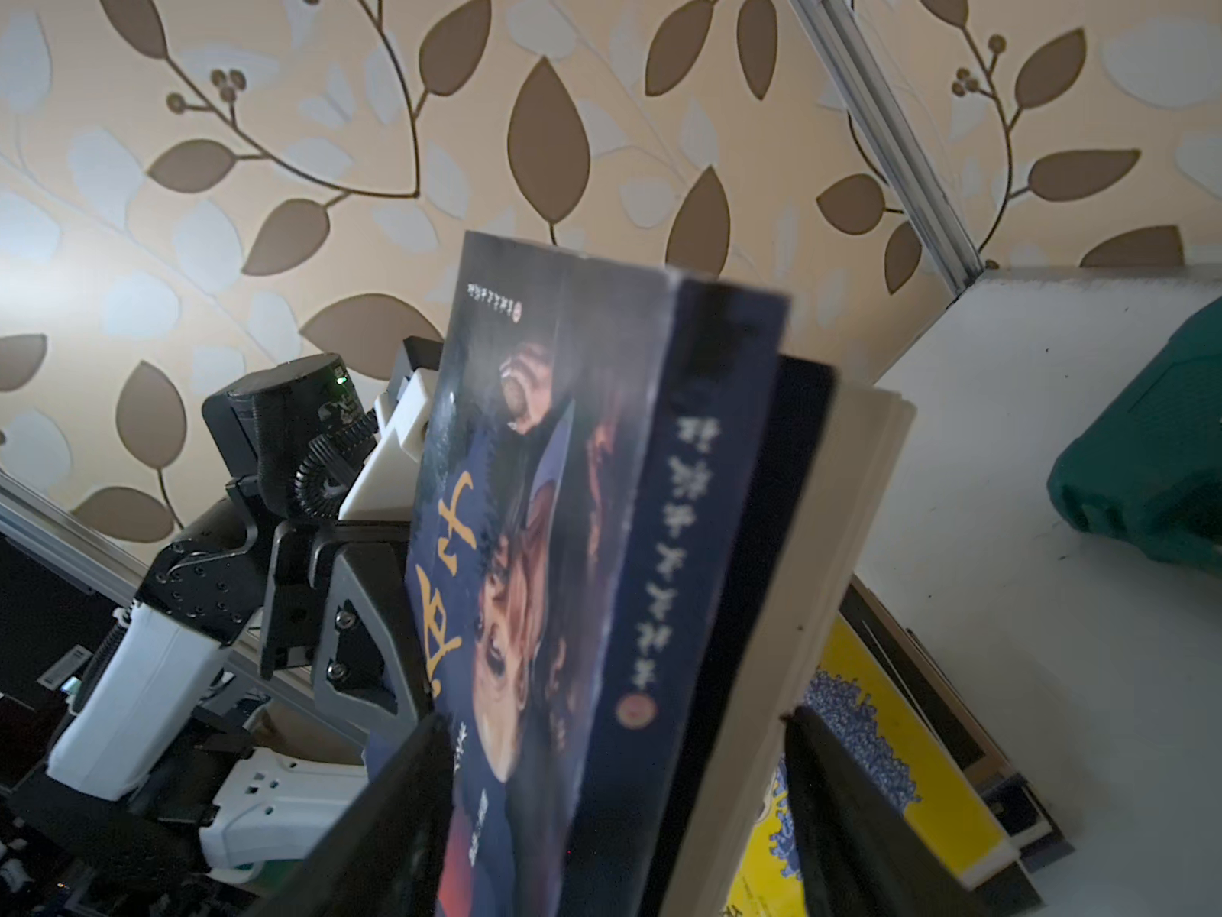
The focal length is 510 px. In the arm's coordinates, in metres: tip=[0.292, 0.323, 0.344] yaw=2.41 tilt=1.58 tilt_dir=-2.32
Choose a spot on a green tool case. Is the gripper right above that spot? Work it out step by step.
Green tool case: at (1212, 453)
Where the gripper would land: below the picture
Error right in the picture ≈ 0.227 m
Error up in the picture ≈ 0.207 m
Picture right, in the arm's axes = (cos(yaw), sin(yaw)) = (cos(2.41), sin(2.41)) = (-0.744, 0.668)
Picture up, in the arm's axes = (-sin(yaw), cos(yaw)) = (-0.668, -0.744)
Move = error right × picture right + error up × picture up = 0.227 × (-0.744, 0.668) + 0.207 × (-0.668, -0.744) = (-0.307, -0.002) m
Goal = tip + move = (0.292, 0.323) + (-0.307, -0.002) = (-0.015, 0.321) m
Distance to move = √((-0.307)² + (-0.002)²) = 0.307 m
Lined up (within 0.02 m)? 0.307 ≥ 0.02, so no
